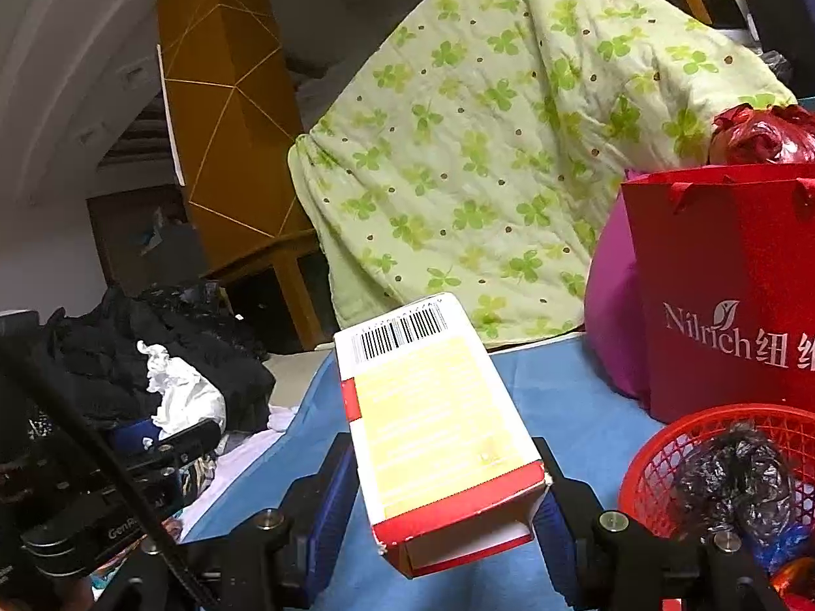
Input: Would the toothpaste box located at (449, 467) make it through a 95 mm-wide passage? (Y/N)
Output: Y
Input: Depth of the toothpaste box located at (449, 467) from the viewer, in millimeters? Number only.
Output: 92
